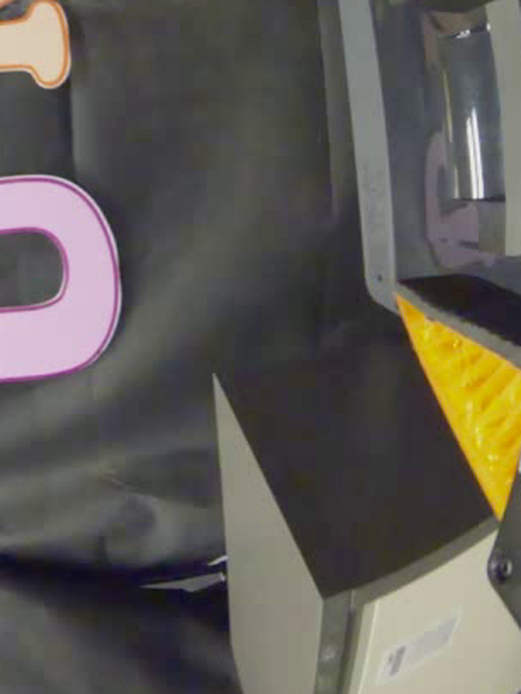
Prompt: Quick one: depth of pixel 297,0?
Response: 60.1 centimeters

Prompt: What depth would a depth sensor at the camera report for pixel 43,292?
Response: 63.7 centimeters

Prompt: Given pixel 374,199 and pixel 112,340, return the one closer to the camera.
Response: pixel 374,199

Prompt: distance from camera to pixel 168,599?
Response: 73.2 centimeters

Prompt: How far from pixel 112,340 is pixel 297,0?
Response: 51.4 centimeters

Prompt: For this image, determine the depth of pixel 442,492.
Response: 28.1 centimeters

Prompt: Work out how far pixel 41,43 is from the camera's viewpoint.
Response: 51.1 centimeters

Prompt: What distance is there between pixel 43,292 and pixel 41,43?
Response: 30.4 centimeters

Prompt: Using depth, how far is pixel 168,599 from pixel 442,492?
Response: 58.6 centimeters

